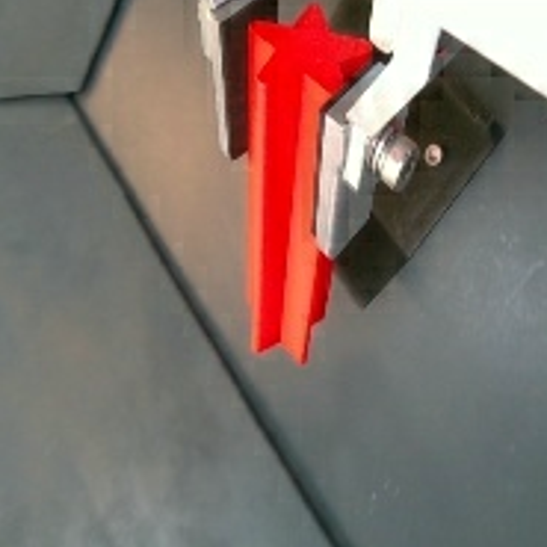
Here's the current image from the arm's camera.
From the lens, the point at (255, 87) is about 125 mm away.
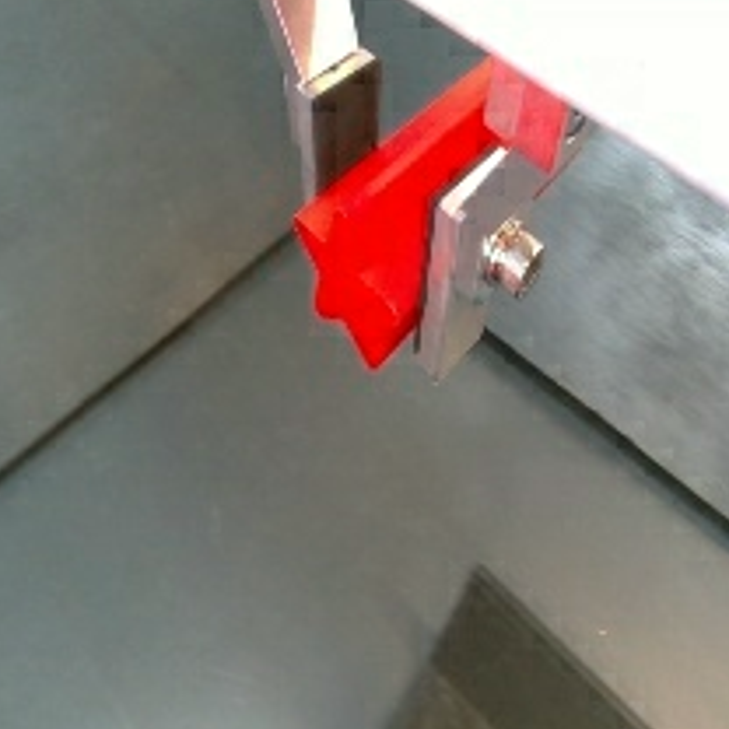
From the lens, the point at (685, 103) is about 65 mm away.
